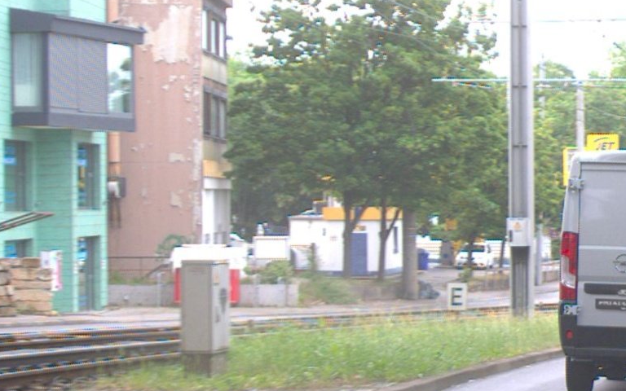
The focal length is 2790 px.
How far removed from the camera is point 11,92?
7968 cm

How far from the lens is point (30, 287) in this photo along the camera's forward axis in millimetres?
68109

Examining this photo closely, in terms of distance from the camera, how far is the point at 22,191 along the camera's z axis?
8012 centimetres

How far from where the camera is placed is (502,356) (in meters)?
29.1

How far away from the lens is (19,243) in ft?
261

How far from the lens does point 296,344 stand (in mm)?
26777

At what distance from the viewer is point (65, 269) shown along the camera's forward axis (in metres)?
71.4

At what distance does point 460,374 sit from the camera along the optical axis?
1018 inches
